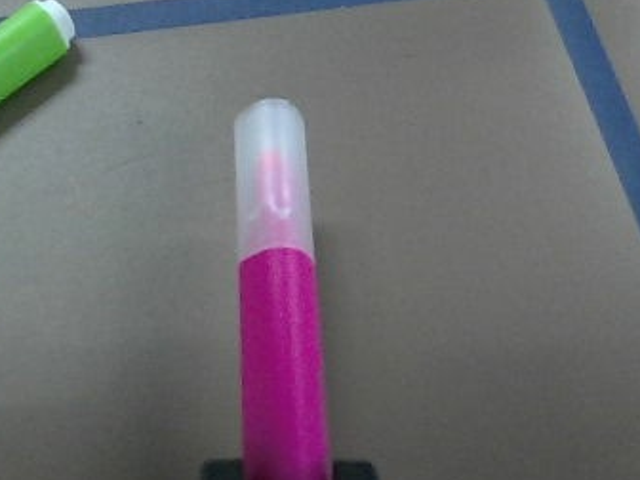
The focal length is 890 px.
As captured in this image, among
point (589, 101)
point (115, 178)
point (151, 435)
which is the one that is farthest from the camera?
point (589, 101)

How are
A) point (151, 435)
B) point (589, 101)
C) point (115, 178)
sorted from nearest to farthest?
point (151, 435)
point (115, 178)
point (589, 101)

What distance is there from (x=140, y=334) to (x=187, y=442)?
2.7cm

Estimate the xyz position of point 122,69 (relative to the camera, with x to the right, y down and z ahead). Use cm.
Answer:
(-5.2, -4.5, 22.8)

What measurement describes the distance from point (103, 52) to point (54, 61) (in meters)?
0.013

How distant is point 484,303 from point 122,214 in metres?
0.087

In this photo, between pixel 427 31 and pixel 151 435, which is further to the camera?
pixel 427 31

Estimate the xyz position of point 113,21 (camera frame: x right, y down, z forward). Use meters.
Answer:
(-0.056, -0.059, 0.234)

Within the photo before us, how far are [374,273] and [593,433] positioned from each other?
57 millimetres

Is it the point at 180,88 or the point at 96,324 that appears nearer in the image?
the point at 96,324

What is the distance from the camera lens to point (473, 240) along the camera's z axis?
0.215m

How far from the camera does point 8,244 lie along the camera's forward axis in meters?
0.204

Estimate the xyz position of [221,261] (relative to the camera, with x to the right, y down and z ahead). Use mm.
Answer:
(-23, 5, 207)

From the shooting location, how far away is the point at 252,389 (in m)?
0.156

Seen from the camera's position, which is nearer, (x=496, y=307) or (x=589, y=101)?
(x=496, y=307)

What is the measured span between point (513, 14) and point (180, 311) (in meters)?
0.123

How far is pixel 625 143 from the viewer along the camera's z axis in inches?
9.04

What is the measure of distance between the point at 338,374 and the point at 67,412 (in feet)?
0.195

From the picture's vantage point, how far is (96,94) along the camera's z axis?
224 mm

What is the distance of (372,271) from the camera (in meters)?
0.209

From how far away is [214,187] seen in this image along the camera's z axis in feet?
0.705

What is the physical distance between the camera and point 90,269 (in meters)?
0.203

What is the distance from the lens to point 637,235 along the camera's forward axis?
0.718 ft
